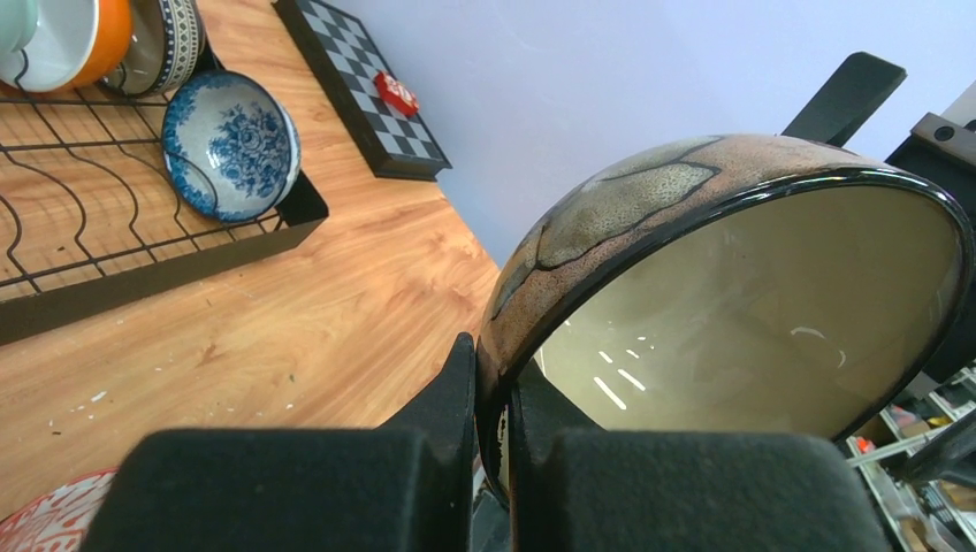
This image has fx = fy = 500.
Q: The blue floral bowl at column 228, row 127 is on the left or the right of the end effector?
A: left
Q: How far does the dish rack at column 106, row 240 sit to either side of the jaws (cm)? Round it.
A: 28 cm to the left
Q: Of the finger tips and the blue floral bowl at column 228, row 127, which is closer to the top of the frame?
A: the blue floral bowl at column 228, row 127
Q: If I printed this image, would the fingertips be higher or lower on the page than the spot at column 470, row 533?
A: higher
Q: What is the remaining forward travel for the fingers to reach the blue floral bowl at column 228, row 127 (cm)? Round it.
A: 29 cm
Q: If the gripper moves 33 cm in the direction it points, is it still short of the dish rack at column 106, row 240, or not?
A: no
